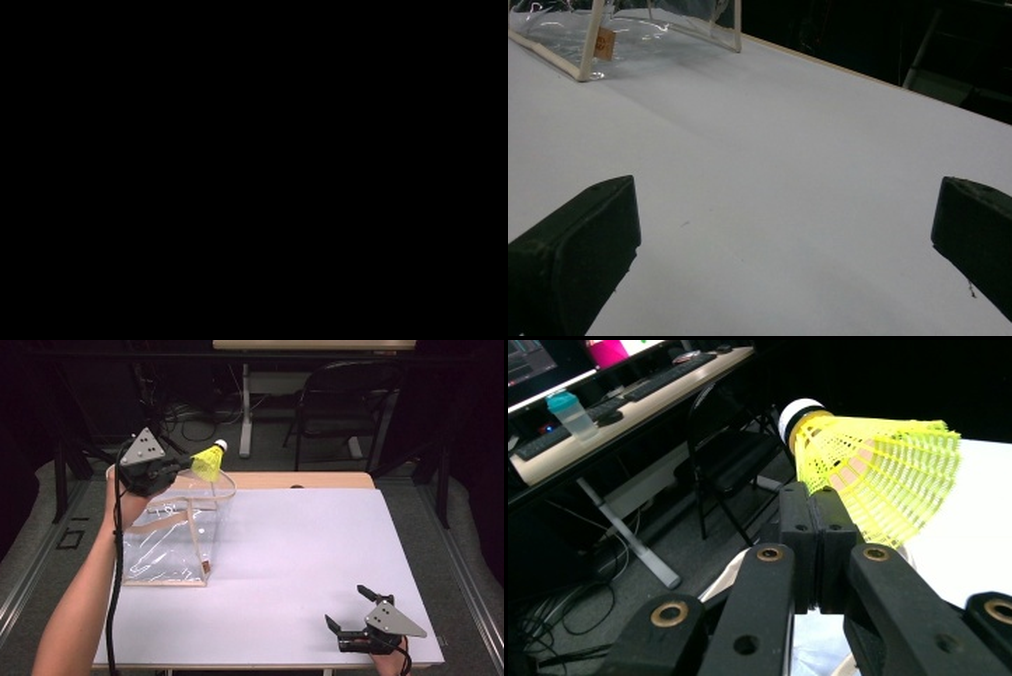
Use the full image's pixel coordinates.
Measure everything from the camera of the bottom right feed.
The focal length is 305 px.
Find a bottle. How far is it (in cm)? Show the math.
Position in the image: (574, 413)
Opposite edges: (562, 423), (581, 406)
Span in the image = √((581 − 562)² + (423 − 406)²) = 25 px
True span ≈ 8.2 cm
Depth = focal length × true span ÷ span in the image = 305 × 8.2 ÷ 25 = 100.0 cm
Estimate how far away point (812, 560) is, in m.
0.085
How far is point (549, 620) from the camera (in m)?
1.530
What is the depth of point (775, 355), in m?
1.225
